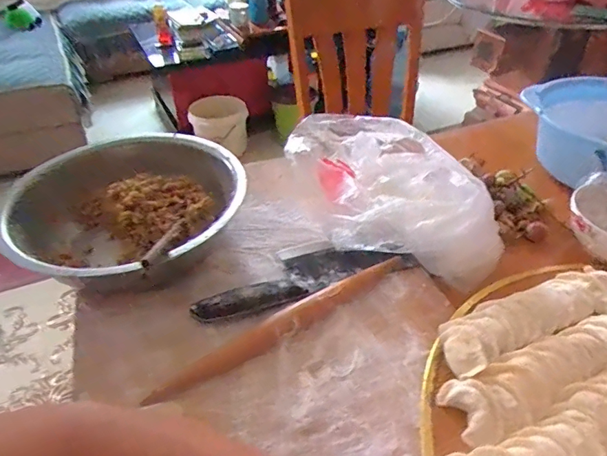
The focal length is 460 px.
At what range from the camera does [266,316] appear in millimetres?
477

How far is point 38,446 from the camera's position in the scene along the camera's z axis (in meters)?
0.223

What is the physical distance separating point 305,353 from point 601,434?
259mm

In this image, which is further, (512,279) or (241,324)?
(512,279)

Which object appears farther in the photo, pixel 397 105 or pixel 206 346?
pixel 397 105

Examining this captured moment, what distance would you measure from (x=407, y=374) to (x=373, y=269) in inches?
5.18

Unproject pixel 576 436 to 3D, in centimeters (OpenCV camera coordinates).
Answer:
(22.0, 16.8, 37.1)

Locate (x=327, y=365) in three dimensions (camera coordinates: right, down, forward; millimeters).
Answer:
(23, 135, 454)

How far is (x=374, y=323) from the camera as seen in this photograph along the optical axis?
1.601 feet

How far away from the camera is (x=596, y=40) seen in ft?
6.073

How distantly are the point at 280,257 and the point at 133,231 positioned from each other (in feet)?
0.623

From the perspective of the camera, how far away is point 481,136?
842mm

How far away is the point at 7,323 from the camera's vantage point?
4.361ft

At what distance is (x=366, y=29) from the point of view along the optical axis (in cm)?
133.1

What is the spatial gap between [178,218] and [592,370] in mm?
481

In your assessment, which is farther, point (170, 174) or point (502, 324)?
point (170, 174)

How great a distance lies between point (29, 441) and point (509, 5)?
237.8cm

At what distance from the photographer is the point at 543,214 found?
653 mm

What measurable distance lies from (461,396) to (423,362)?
0.192 ft

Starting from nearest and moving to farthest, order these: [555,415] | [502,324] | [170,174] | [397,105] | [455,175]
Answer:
[555,415], [502,324], [455,175], [170,174], [397,105]

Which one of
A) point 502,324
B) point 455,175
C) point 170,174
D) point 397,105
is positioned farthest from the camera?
point 397,105

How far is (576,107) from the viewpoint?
76.7 cm

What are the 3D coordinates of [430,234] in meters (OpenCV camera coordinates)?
(0.140, 0.007, 0.508)
